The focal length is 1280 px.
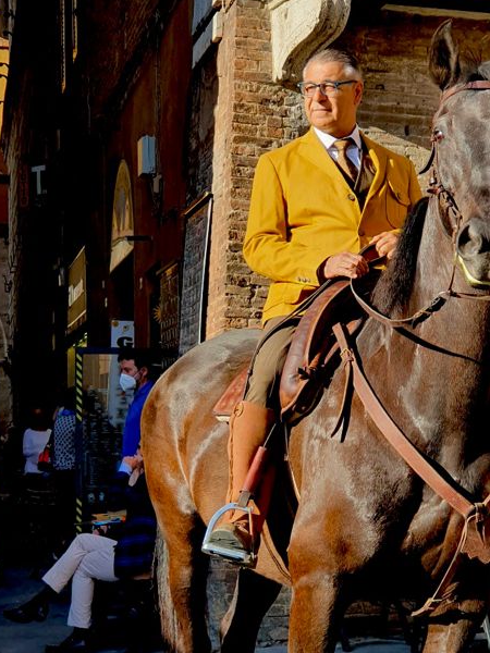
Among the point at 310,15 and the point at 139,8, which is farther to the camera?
the point at 139,8

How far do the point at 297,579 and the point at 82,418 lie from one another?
28.1 ft

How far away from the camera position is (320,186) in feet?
16.8

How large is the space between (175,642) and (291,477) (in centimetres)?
142

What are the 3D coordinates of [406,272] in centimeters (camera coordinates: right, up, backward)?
(54, 18, -429)

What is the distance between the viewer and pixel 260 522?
15.5ft

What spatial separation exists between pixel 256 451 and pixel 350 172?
126 centimetres

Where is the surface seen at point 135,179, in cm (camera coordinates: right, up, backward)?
(-122, 165, -1443)

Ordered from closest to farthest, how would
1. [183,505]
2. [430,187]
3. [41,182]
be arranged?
1. [430,187]
2. [183,505]
3. [41,182]

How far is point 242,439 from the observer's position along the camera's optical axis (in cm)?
469

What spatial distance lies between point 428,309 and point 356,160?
129cm

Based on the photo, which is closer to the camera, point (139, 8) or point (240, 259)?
point (240, 259)

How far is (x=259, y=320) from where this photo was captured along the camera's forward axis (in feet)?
32.3

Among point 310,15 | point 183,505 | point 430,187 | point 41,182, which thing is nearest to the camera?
point 430,187

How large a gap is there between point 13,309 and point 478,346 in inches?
960

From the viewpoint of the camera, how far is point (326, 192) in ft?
16.8

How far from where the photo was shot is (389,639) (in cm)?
949

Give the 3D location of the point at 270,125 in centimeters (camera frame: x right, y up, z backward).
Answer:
(20, 157, -1008)

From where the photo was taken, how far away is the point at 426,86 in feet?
33.9

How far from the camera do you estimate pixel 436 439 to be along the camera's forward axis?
13.4ft

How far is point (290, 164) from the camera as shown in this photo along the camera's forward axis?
5165 mm

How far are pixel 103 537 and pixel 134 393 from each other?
245 centimetres

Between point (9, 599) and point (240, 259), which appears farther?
point (9, 599)
